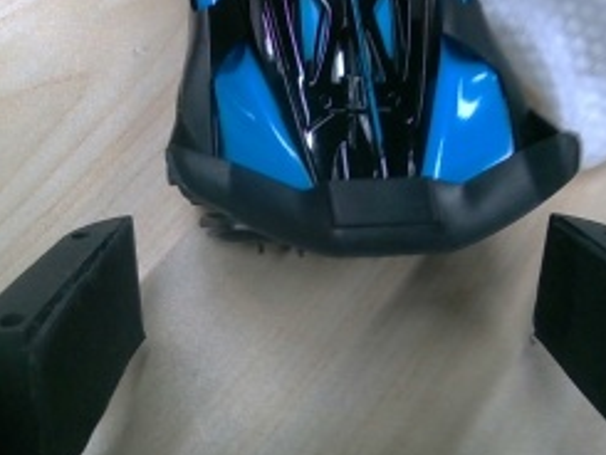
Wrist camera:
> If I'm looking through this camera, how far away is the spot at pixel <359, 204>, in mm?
It's 82 mm away.
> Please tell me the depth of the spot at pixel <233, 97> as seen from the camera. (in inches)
It's roughly 3.3 in from the lens.
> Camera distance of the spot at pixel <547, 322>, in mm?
Looks like 90 mm.
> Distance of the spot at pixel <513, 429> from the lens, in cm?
10.4 cm from the camera.
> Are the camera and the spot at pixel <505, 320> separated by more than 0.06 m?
Yep.
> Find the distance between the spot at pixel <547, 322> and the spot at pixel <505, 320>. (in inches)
0.9 in or so.
